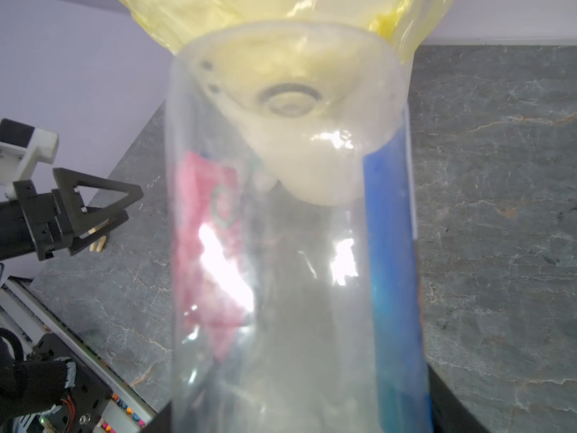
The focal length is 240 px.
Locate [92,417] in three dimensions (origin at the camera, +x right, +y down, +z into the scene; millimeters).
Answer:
(-277, 268, 389)

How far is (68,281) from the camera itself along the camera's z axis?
53.7cm

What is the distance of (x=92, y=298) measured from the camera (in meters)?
0.493

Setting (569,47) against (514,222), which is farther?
(569,47)

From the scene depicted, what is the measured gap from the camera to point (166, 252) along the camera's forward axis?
0.472m

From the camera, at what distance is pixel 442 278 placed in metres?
0.288

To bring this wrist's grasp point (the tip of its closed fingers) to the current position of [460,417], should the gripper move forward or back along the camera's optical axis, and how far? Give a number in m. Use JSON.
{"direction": "back", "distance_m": 0.040}

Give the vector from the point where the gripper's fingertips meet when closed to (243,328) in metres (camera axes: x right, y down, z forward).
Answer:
(-0.029, 0.000, 0.018)

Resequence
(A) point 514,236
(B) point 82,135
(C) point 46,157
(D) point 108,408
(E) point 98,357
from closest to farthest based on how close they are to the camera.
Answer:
(A) point 514,236 < (C) point 46,157 < (D) point 108,408 < (E) point 98,357 < (B) point 82,135

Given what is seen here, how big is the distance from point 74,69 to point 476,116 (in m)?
0.815

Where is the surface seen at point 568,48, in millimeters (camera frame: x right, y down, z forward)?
(449, -253, 334)

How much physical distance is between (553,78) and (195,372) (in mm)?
579

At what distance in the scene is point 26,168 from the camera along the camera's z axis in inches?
12.00

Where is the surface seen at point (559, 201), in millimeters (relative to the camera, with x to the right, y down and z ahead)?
(340, -17, 268)

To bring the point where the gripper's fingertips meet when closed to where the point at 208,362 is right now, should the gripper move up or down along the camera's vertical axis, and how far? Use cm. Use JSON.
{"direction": "down", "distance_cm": 4.0}

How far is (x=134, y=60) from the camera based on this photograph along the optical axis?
66.3cm

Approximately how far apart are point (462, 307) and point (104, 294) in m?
0.582

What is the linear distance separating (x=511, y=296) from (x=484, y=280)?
2.9 centimetres

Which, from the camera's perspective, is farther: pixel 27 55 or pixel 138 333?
pixel 27 55

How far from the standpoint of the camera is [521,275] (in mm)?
258

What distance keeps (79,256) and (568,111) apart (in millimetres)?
894

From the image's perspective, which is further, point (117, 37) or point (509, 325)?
point (117, 37)

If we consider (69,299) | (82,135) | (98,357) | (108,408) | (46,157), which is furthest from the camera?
(82,135)

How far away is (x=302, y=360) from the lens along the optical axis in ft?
0.261

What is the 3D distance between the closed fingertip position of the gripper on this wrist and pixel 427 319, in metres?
0.251

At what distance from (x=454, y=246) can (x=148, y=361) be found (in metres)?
0.469

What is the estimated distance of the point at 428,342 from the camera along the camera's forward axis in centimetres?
27.0
